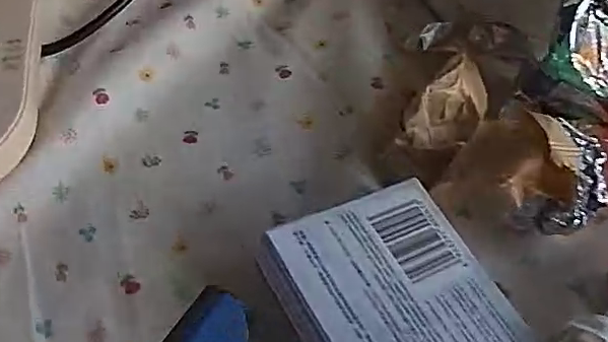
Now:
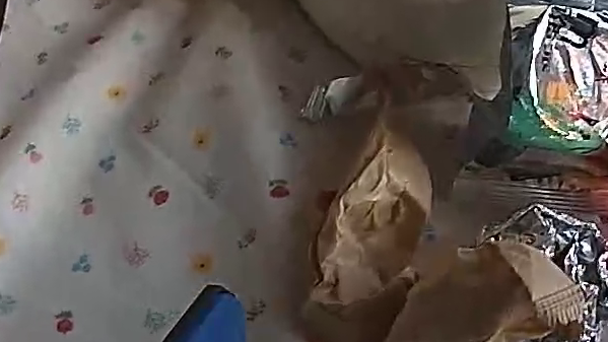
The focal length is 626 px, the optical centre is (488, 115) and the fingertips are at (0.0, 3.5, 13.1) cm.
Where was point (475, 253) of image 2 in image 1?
[514, 123]
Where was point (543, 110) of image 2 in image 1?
[575, 56]
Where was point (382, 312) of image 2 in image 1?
[440, 160]
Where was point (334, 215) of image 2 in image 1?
[418, 98]
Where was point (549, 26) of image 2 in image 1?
[589, 6]
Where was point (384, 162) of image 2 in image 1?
[459, 74]
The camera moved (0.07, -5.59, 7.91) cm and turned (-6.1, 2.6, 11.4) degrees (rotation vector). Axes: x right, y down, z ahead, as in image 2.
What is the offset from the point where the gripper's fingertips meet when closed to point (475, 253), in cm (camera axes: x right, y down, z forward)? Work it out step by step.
Same point in image 1: (514, 123)
Lens distortion: small
Corrected for the turn = (514, 123) rotated by (6.1, -2.6, -11.4) degrees = (480, 54)
Shift in y = 54 − 253 = -199 px
Pixels from centre = 54 − 115 = -61 px
Depth = (focal length × move down − pixels from centre × move ahead) / shift = (626 × (-5.59) − (-61) × 7.91) / (-199) = (-3499.34 − (-482.51)) / (-199) = -3016.83 / (-199) = 15.2 cm
Right of the camera = (x − centre x) × depth / focal length = (475 − 488) × 15.2 / 626 = -0.3 cm
Down from the camera = (y − centre y) × depth / focal length = (253 − 115) × 15.2 / 626 = 3.4 cm
From the fingertips = (right, down, depth) − fingertips = (-0.3, 3.4, 15.2) − (0.0, 3.5, 13.1) = (-0.3, -0.1, 2.1) cm
Between the fingers? no
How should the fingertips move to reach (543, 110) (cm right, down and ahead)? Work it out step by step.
Same point in image 1: (575, 56)
Lens distortion: small
Corrected for the turn = (575, 56) rotated by (6.1, -2.6, -11.4) degrees = (527, -25)
Shift in y = -25 − 110 = -135 px
Pixels from centre = -25 − 115 = -140 px
Depth = (focal length × move down − pixels from centre × move ahead) / shift = (626 × (-5.59) − (-140) × 7.91) / (-135) = (-3499.34 − (-1107.4)) / (-135) = -2391.94 / (-135) = 17.7 cm
Right of the camera = (x − centre x) × depth / focal length = (543 − 488) × 17.7 / 626 = 1.6 cm
Down from the camera = (y − centre y) × depth / focal length = (110 − 115) × 17.7 / 626 = -0.1 cm
From the fingertips = (right, down, depth) − fingertips = (1.6, -0.1, 17.7) − (0.0, 3.5, 13.1) = (1.6, -3.6, 4.6) cm
Between the fingers? no
